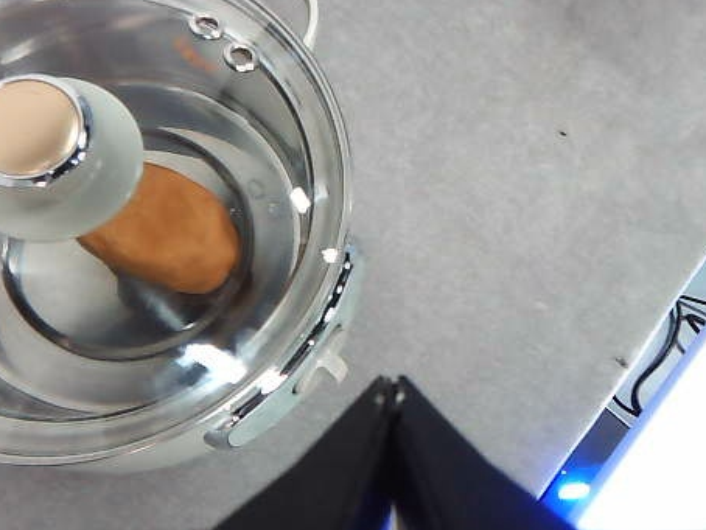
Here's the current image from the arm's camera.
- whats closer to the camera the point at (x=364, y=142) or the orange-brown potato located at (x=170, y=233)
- The orange-brown potato located at (x=170, y=233).
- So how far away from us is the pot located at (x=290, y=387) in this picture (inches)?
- ~13.3 in.
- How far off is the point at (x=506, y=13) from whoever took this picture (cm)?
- ~52.1 cm.
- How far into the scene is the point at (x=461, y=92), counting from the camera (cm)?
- ~50.2 cm.
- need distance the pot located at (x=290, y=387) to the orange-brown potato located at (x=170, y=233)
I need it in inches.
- ~3.8 in.
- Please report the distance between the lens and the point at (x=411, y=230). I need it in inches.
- ~18.6 in.
